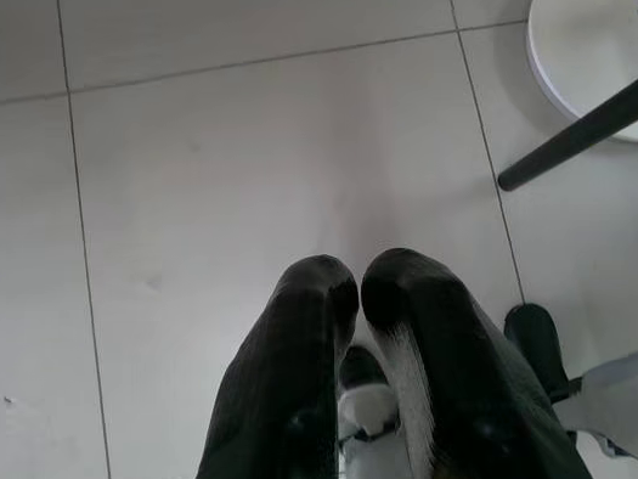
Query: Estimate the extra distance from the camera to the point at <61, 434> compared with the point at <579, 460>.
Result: 0.607 m
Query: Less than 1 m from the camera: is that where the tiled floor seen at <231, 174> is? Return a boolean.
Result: true
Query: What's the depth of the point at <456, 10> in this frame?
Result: 0.741 m
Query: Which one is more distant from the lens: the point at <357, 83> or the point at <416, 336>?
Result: the point at <357, 83>
